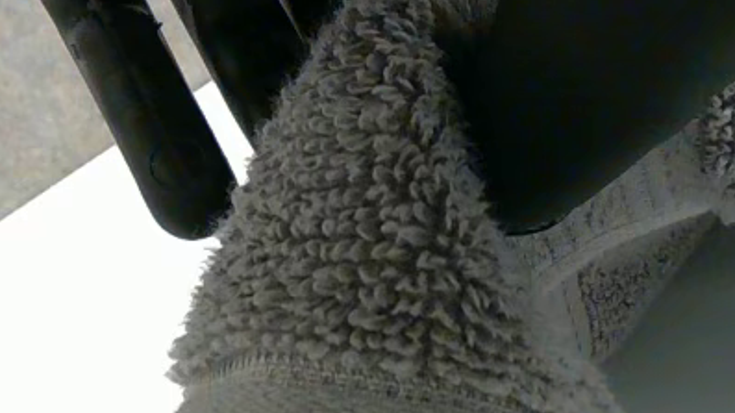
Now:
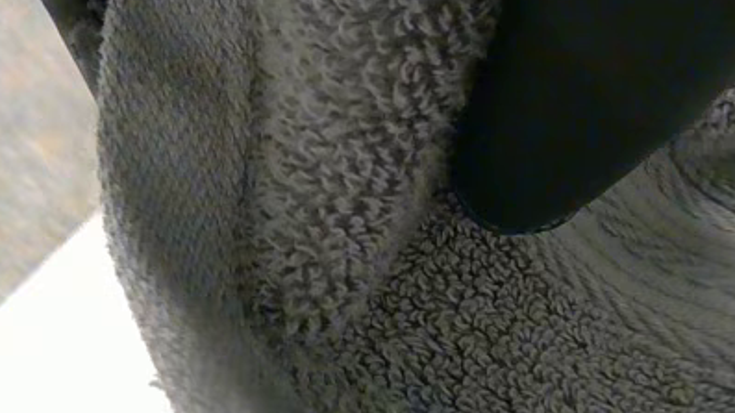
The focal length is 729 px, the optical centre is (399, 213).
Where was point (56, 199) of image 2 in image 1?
[67, 136]
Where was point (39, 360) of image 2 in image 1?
[39, 260]
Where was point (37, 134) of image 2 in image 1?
[62, 82]
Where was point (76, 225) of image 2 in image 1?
[80, 162]
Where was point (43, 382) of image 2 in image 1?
[42, 276]
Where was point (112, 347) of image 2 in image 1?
[100, 258]
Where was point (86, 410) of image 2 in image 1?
[75, 298]
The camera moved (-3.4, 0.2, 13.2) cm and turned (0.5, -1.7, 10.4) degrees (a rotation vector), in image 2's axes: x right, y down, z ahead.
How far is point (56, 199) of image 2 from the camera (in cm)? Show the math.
Match in image 1: (67, 136)
Lens distortion: small
Corrected for the turn = (67, 136) rotated by (-0.5, 1.7, -10.4) degrees = (85, 202)
Parallax in x = 85 - 56 = 29 px
Pixels from centre = 85 - 399 = -314 px
Depth = (focal length * move right - pixels from centre * move ahead) / parallax = (729 * (-3.4) - (-314) * 13.2) / 29 = (-2478.6 - (-4144.8)) / 29 = 1666.2 / 29 = 57.5 cm
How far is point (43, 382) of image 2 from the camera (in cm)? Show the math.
Match in image 1: (42, 276)
Lens distortion: small
Corrected for the turn = (42, 276) rotated by (-0.5, 1.7, -10.4) degrees = (85, 342)
Parallax in x = 85 - 43 = 42 px
Pixels from centre = 85 - 399 = -314 px
Depth = (focal length * move right - pixels from centre * move ahead) / parallax = (729 * (-3.4) - (-314) * 13.2) / 42 = (-2478.6 - (-4144.8)) / 42 = 1666.2 / 42 = 39.7 cm
